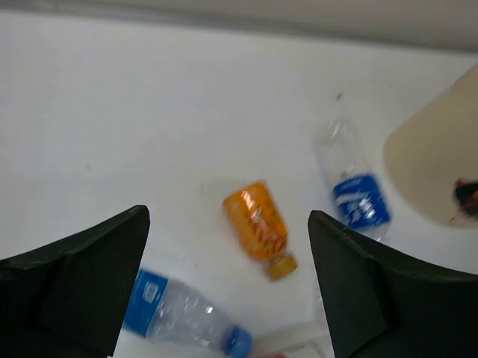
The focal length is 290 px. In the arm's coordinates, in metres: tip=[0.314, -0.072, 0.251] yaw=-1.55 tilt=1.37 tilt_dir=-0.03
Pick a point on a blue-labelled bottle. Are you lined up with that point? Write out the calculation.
Blue-labelled bottle: pixel (184, 313)
Going straight down, the gripper lands at: (191, 282)
Offset right in the image ≈ -0.005 m
Offset up in the image ≈ -0.035 m
Image right, in the arm's axes = (cos(yaw), sin(yaw)) = (cos(-1.55), sin(-1.55)) = (0.021, -1.000)
Image up, in the arm's axes = (-sin(yaw), cos(yaw)) = (1.000, 0.021)
Move = offset right × image right + offset up × image up = -0.005 × (0.021, -1.000) + (-0.035) × (1.000, 0.021) = (-0.035, 0.004) m
Goal = tip + move = (0.314, -0.072) + (-0.035, 0.004) = (0.279, -0.068) m
Length of the move = √((-0.035)² + 0.004²) = 0.035 m
Lined up (within 0.02 m)? 0.035 ≥ 0.02, so no
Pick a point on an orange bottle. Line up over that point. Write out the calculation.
Orange bottle: pixel (249, 208)
Going straight down, the gripper lands at: (191, 282)
Offset right in the image ≈ 0.058 m
Offset up in the image ≈ 0.079 m
Image right, in the arm's axes = (cos(yaw), sin(yaw)) = (cos(-1.55), sin(-1.55)) = (0.021, -1.000)
Image up, in the arm's axes = (-sin(yaw), cos(yaw)) = (1.000, 0.021)
Move = offset right × image right + offset up × image up = 0.058 × (0.021, -1.000) + 0.079 × (1.000, 0.021) = (0.080, -0.056) m
Goal = tip + move = (0.314, -0.072) + (0.080, -0.056) = (0.394, -0.128) m
Length of the move = √(0.080² + (-0.056)²) = 0.098 m
Lined up before the move (within 0.02 m)? 0.098 ≥ 0.02, so no
